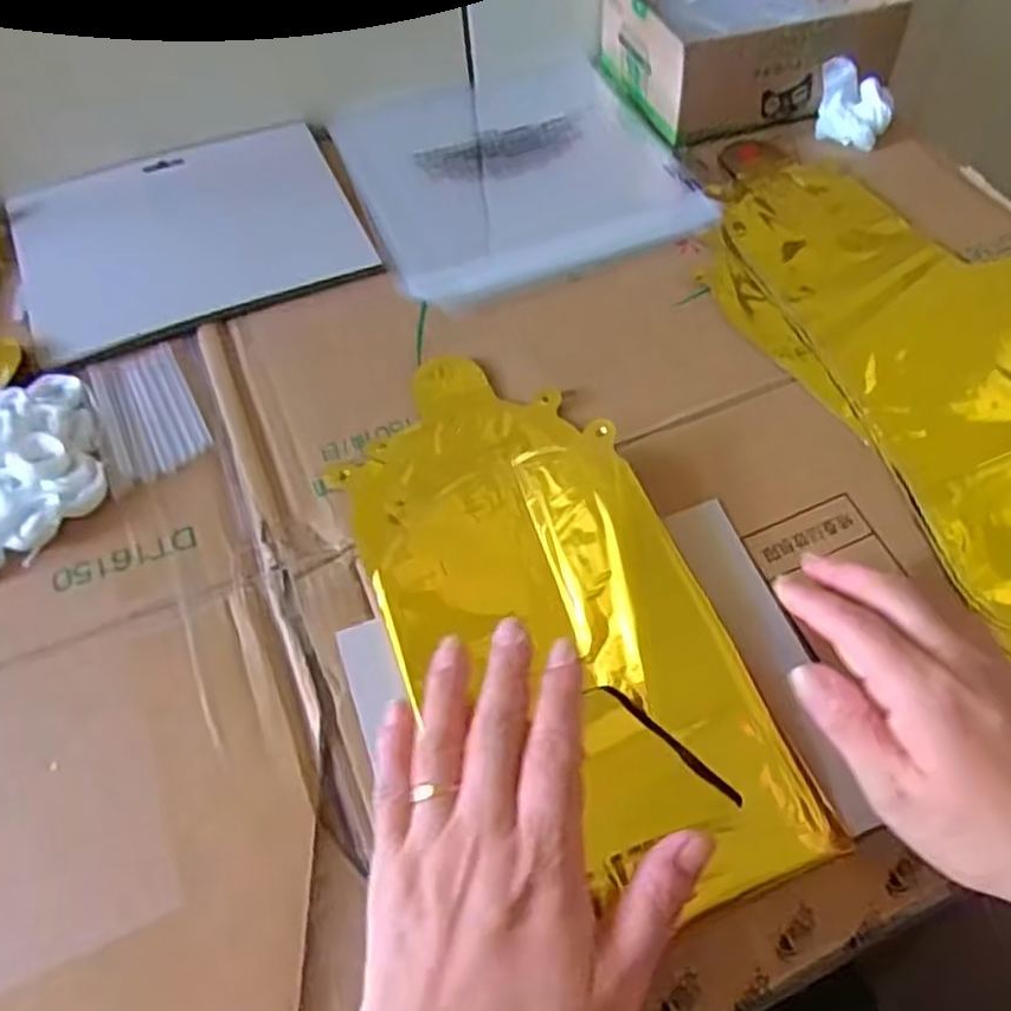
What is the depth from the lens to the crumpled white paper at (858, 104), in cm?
57.6
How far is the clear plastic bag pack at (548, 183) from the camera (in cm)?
55.8
